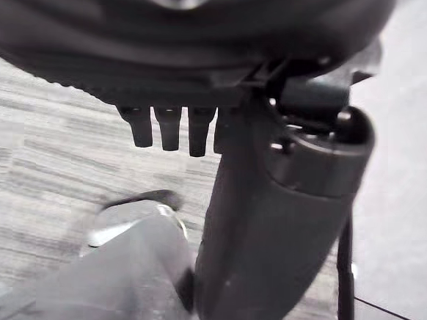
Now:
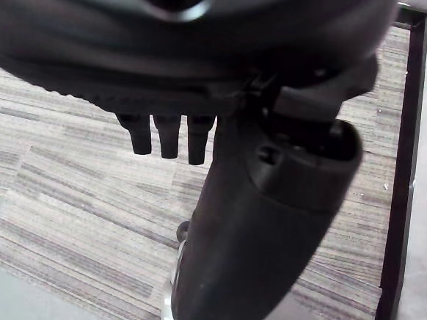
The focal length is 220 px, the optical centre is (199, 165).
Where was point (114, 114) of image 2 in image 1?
on the gripper
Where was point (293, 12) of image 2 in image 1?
on the gripper
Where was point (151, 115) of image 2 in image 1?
on the gripper
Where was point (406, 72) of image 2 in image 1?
out of view
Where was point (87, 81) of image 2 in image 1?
on the gripper
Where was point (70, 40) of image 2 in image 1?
on the gripper
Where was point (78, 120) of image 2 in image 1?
on the gripper
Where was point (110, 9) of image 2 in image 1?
on the gripper
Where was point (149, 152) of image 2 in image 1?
on the gripper
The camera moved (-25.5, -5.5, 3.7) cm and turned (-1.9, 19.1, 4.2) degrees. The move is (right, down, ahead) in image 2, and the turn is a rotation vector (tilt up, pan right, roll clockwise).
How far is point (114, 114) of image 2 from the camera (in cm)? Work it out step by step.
Same point in image 1: it moves with the camera, so can't triangulate
Depth by eye ≈ 5.4 cm
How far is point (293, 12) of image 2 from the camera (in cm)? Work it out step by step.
Same point in image 1: it moves with the camera, so can't triangulate
Depth by eye ≈ 3.8 cm
